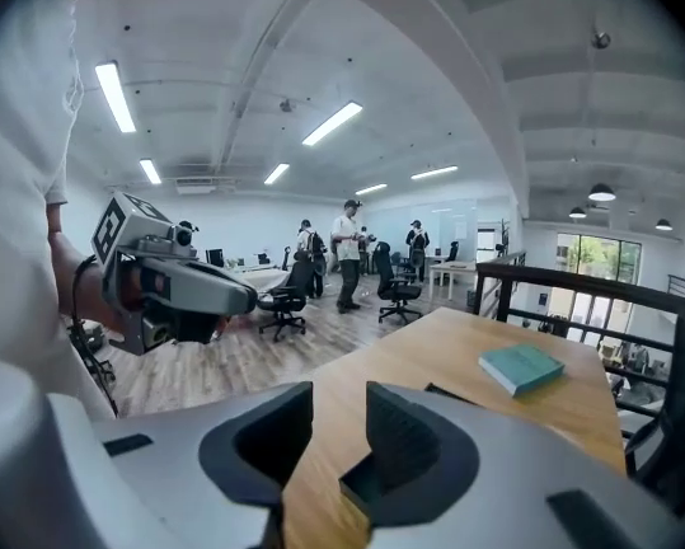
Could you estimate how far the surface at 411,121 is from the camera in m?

about 3.15 meters

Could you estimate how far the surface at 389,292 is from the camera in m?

about 2.54 meters

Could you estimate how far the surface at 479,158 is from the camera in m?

about 3.92 meters

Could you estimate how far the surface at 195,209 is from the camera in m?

about 4.25 meters

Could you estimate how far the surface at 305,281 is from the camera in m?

about 2.48 meters

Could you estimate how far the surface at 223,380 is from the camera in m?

about 1.42 meters

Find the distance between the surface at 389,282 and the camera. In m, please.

about 2.56 meters

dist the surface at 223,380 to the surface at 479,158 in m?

about 6.52 meters

